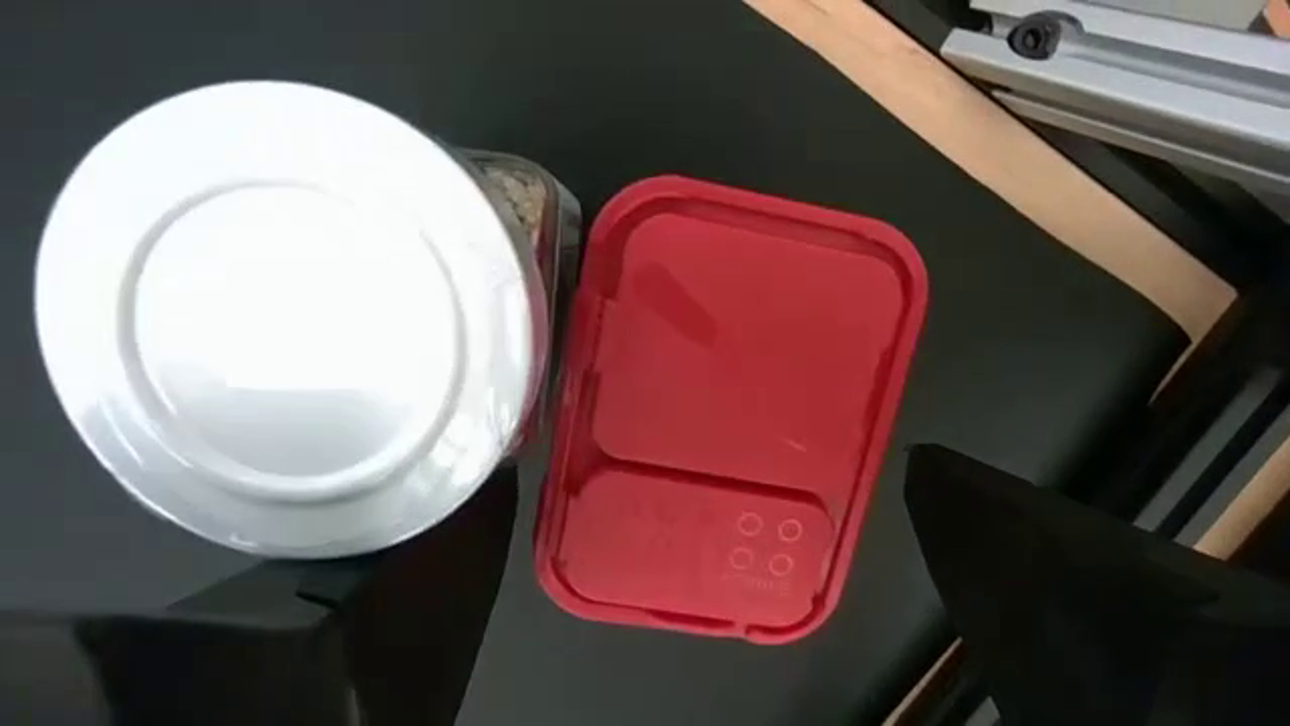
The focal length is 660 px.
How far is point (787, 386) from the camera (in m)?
0.094
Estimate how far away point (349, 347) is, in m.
0.062
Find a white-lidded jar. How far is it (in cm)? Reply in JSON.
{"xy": [293, 319], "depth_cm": 6.1}
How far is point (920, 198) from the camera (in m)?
0.165
